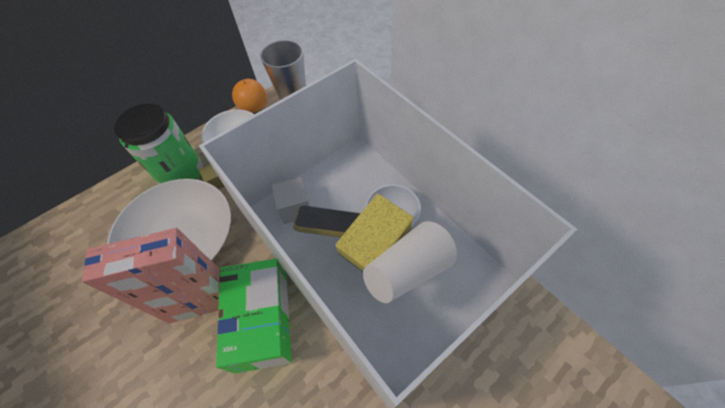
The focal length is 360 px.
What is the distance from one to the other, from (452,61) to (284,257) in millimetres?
656

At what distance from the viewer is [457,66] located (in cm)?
82.4

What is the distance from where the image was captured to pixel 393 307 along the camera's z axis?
20.25 inches

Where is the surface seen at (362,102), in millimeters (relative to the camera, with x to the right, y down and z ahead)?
(1, -168, 595)

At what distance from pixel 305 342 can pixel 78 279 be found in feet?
1.223

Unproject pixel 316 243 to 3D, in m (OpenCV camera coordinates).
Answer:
(-0.073, 0.062, 0.571)

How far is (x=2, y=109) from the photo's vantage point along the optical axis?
717mm

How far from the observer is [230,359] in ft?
1.405

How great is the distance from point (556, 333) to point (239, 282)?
43.3cm

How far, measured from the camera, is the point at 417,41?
87.7 cm

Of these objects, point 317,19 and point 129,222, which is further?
point 317,19

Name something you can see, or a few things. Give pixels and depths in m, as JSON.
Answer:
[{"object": "cup", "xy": [285, 74], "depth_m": 0.650}, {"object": "box", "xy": [156, 275], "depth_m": 0.392}, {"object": "sponge", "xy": [374, 231], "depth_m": 0.450}]

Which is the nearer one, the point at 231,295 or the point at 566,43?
the point at 231,295

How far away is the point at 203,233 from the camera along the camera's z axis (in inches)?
23.09

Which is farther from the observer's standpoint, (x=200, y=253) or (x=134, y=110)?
(x=134, y=110)

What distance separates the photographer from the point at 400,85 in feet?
3.406

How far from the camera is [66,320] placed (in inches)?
20.64

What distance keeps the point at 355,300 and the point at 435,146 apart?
248mm
